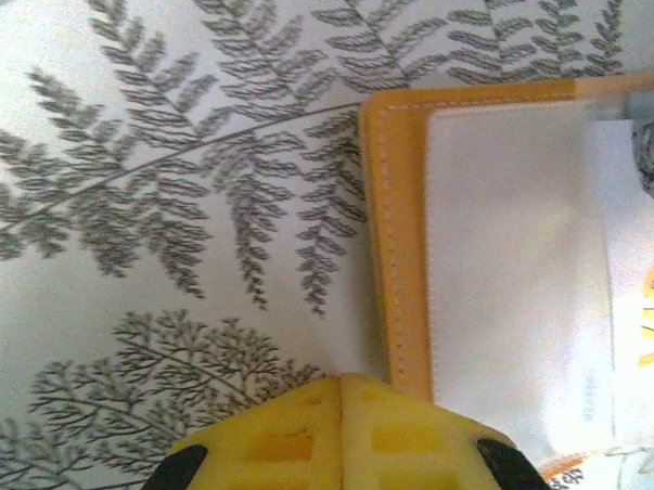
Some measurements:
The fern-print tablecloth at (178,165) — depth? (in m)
0.080 metres.
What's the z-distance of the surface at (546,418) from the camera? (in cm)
10.7 centimetres.
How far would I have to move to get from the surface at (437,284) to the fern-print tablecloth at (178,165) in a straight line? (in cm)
5.9 centimetres.
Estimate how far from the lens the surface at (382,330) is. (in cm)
9.5 centimetres.
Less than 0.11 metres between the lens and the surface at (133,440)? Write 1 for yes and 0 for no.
1
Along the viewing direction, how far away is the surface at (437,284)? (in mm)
93 millimetres.
